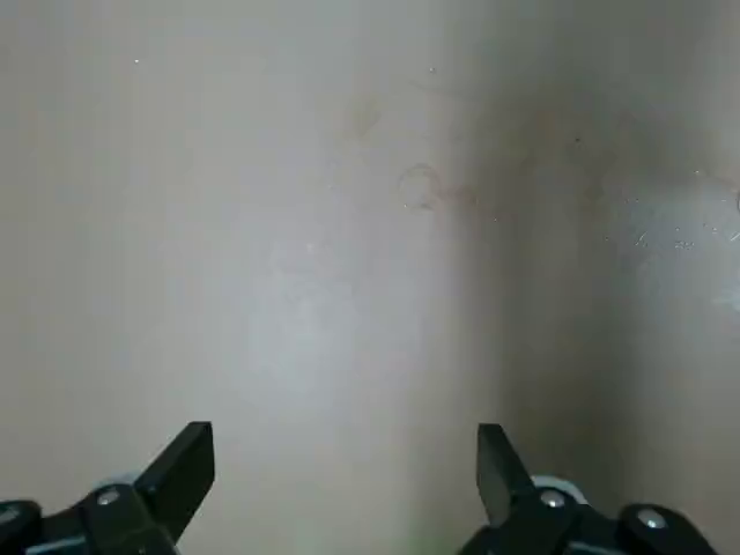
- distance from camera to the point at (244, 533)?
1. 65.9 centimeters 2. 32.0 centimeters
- 1
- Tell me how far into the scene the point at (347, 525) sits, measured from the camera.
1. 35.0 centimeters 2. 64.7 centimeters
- 2
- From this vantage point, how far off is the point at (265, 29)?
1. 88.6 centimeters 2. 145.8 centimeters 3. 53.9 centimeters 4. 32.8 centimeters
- 3
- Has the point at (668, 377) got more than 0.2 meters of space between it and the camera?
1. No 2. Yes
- 2
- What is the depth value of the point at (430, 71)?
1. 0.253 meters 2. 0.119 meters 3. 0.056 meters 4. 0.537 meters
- 4
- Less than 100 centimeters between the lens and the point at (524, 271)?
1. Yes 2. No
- 1
